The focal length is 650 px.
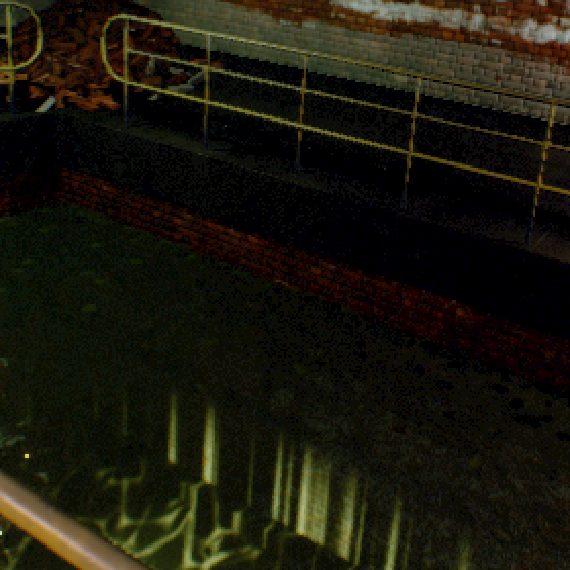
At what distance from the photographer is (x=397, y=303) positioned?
21.4ft

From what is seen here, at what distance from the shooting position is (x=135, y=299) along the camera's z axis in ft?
29.3

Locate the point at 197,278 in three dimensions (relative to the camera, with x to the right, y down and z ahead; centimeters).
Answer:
(-96, -15, 813)

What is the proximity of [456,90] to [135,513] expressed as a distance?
658 centimetres

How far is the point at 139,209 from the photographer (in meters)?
8.33

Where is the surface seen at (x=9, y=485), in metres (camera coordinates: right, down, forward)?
(-0.42, 0.30, 1.24)

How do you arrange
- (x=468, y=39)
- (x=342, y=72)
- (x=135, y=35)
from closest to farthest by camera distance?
(x=468, y=39) → (x=342, y=72) → (x=135, y=35)

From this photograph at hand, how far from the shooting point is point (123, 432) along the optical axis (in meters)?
10.0

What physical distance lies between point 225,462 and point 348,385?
2365mm

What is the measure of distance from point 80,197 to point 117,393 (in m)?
2.69

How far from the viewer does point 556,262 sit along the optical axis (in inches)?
208

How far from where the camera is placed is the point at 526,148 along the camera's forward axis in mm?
7024

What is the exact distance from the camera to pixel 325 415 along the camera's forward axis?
25.0 ft

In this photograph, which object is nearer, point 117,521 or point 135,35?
point 117,521

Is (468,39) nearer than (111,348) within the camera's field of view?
Yes

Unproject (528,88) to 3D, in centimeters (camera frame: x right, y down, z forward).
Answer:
(284, -228, 704)

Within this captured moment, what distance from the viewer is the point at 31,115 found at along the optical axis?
8.29 meters

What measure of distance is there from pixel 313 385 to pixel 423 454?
4.59 feet

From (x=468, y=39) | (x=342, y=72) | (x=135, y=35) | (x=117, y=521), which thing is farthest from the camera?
(x=135, y=35)

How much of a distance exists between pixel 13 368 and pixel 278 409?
3.73 meters

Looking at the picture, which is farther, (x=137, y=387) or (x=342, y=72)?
(x=137, y=387)

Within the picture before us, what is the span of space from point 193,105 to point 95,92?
4.48ft

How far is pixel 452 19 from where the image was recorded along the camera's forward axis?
23.9 feet
